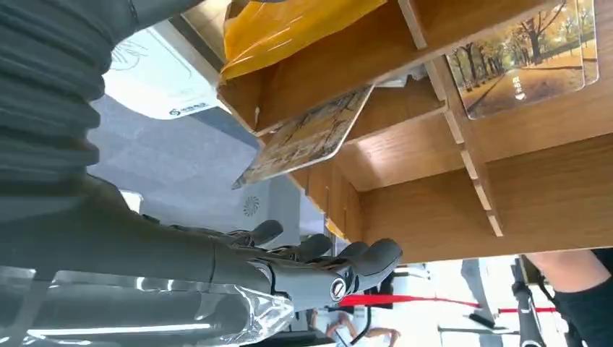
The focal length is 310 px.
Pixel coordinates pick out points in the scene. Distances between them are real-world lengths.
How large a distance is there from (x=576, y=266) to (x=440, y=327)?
17.648 ft

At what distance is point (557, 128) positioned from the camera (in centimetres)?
18.2

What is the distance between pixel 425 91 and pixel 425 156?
3.21 inches

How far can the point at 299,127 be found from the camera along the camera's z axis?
0.15 meters

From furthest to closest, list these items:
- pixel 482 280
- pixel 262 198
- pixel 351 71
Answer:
pixel 482 280 > pixel 262 198 > pixel 351 71

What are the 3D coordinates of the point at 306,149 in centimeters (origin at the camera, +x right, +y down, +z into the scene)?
(0.0, -1.0, 12.0)

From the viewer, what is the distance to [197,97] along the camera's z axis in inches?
9.20

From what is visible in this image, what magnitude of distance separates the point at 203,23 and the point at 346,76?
0.12 meters

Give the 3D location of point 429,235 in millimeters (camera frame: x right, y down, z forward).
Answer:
(85, 42, 218)

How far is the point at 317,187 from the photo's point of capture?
0.22 m

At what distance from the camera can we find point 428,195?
0.23 m

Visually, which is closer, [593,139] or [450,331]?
[593,139]

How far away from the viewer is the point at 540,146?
193 mm

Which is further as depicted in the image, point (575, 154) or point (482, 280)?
point (482, 280)

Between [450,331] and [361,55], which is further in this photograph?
[450,331]

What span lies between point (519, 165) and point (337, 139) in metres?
0.15

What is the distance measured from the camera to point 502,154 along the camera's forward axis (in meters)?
0.20

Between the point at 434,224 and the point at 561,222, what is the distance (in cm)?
7.0

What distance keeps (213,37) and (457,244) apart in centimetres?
21.5

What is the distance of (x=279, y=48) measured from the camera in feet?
0.49

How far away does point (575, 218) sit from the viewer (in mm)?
172

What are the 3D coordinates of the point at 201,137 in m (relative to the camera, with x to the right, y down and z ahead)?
(-0.607, -0.216, 1.788)

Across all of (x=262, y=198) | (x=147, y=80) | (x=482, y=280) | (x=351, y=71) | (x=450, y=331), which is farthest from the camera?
(x=450, y=331)
